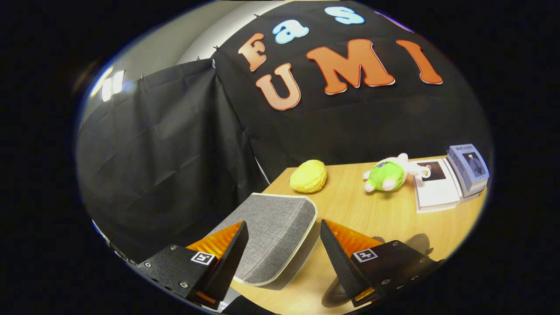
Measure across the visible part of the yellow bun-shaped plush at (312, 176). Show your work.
True size ≈ 14.3 cm
Opposite edges: (291, 176), (326, 176)
Size in the image = 326 − 291 = 35 px
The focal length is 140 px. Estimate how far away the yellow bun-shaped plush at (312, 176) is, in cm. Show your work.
Distance = focal length × true size / size in the image = 140 × 14.3 / 35 = 57.2 cm
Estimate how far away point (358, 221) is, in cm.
34.5
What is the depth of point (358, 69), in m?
0.444
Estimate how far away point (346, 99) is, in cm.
57.7
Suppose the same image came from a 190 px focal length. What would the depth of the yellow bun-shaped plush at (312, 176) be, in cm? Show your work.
Distance = focal length × true size / size in the image = 190 × 14.3 / 35 = 77.6 cm
